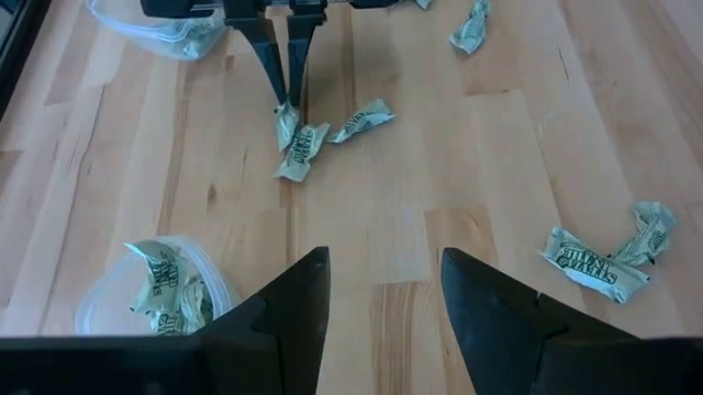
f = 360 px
Q: If someone meant to list the candy wrapper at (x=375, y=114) and the green packet at (x=594, y=270) from right to left but mistakenly went left to right, which would they name first, the candy wrapper or the green packet at (x=594, y=270)? Return JSON.
A: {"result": "the candy wrapper"}
Q: With the origin at the candy wrapper and x increasing to the left in the image, is the green packet at (x=594, y=270)'s x coordinate positive or negative? Return JSON.
A: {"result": "negative"}
Q: Tearing strips off a print of this image starting at its top, which of the candy wrapper or the green packet at (x=594, y=270) is torn away first? Return JSON.
A: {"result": "the candy wrapper"}
